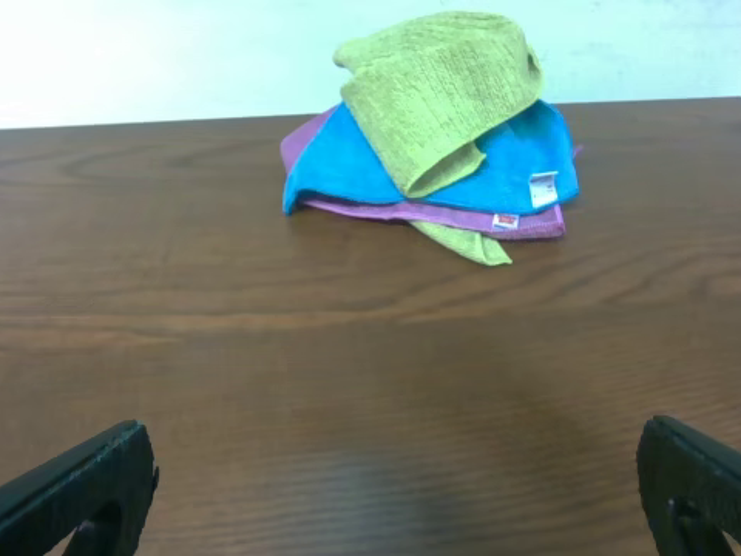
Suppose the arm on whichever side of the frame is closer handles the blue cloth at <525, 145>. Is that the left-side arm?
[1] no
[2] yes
1

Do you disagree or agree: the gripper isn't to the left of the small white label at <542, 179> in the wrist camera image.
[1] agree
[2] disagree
2

